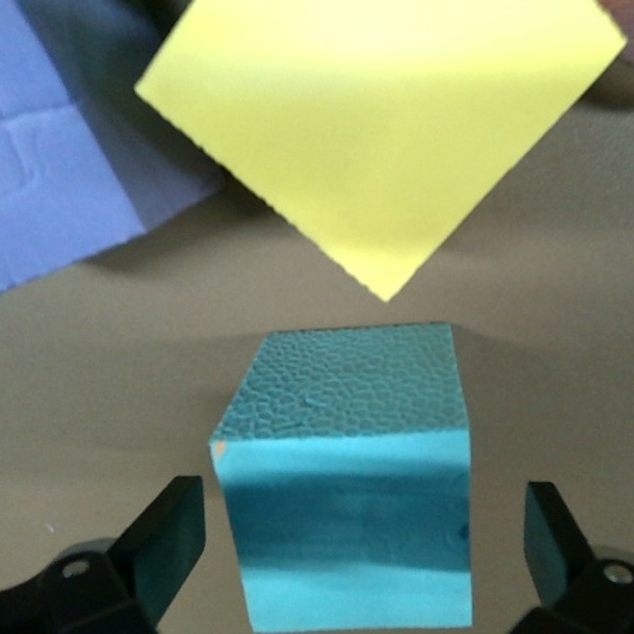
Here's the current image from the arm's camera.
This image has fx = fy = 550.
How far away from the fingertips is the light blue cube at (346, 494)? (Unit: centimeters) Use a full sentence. The distance separating the light blue cube at (346, 494) from the fingertips is 4.3 centimeters.
